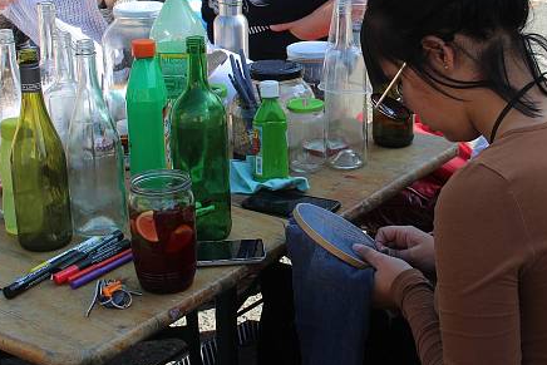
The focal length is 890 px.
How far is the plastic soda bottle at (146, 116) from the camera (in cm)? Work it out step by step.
Edge pixels: (146, 38), (146, 172)
True span across the line of sight: about 28.0 cm
Span in pixels = 172 - 38 = 134 px
Depth = focal length * true span / span in pixels = 890 * 28.0 / 134 = 186.0 cm
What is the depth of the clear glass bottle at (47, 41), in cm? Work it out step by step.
Edge pixels: (46, 2), (47, 88)
True span across the line of sight: about 20.8 cm
Span in pixels = sqrt((47 - 46)^2 + (88 - 2)^2) = 86 px
Depth = focal length * true span / span in pixels = 890 * 20.8 / 86 = 215.3 cm
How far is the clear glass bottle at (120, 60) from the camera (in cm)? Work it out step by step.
Edge pixels: (158, 2), (121, 137)
True span across the line of sight: about 38.1 cm
Span in pixels = sqrt((158 - 121)^2 + (137 - 2)^2) = 140 px
Depth = focal length * true span / span in pixels = 890 * 38.1 / 140 = 242.2 cm
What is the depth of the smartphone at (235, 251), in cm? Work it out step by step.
Edge pixels: (196, 255), (265, 249)
True span across the line of sight: about 13.2 cm
Span in pixels = sqrt((265 - 196)^2 + (255 - 249)^2) = 69 px
Depth = focal length * true span / span in pixels = 890 * 13.2 / 69 = 170.3 cm
